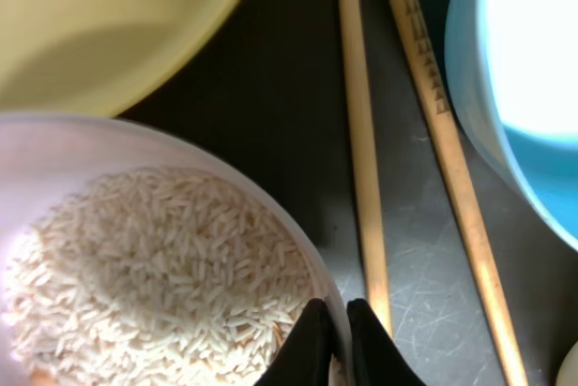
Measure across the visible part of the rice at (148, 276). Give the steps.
Real span ≈ 9.4 cm
Endpoints: (6, 276), (308, 276)
Span in pixels = 308 - 6 = 302 px
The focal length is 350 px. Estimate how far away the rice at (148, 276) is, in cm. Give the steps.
Distance = focal length · real span / span in pixels = 350 · 9.4 / 302 = 10.9 cm
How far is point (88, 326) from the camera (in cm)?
10.9
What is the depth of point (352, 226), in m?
0.116
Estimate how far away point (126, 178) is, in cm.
10.5
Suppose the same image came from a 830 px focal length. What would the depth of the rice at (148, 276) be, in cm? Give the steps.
Distance = focal length · real span / span in pixels = 830 · 9.4 / 302 = 25.8 cm
